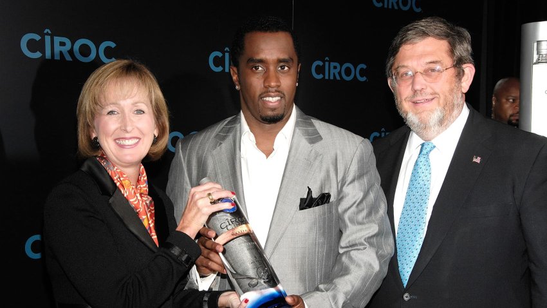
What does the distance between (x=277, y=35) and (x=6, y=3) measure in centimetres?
191

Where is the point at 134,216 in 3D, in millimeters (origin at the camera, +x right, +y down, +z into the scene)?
(-545, 243, 2162)

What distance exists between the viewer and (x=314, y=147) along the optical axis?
2.53 metres

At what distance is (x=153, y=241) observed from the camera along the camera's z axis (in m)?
2.18

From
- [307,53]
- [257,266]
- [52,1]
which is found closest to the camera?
[257,266]

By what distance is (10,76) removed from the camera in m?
3.44

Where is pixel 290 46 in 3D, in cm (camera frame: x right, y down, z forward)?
(8, -51, 261)

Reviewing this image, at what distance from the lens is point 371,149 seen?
2576 millimetres

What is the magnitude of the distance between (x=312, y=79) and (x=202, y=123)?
125 centimetres

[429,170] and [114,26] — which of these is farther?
[114,26]

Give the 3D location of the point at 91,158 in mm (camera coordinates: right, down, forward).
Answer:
(-731, 19, 2215)

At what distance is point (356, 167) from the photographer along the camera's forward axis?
8.09 ft

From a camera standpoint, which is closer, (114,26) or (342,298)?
(342,298)

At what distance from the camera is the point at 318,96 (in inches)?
201

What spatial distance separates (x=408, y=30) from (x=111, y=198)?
1683 millimetres

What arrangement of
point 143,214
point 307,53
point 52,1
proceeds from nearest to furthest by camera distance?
1. point 143,214
2. point 52,1
3. point 307,53

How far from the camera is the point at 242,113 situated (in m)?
2.72

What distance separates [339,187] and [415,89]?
69 cm

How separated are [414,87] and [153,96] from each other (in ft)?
4.20

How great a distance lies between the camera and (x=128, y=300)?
1952 millimetres

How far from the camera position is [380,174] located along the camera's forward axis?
114 inches

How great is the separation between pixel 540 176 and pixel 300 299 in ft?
3.95
